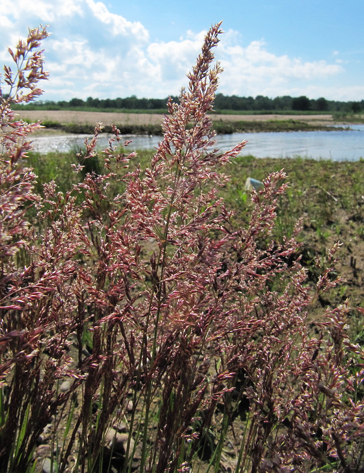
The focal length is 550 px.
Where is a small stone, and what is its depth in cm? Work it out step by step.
Location: (118, 442)
Opposite edges: (106, 434), (132, 450)
Apparent size = √((132 − 106)² + (450 − 434)²) = 31 px
Actual size ≈ 5.0 cm
Depth = focal length × actual size ÷ apparent size = 550 × 5.0 ÷ 31 = 88.7 cm
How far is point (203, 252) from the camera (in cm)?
86.2
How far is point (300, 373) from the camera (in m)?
0.87
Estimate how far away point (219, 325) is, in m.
0.86
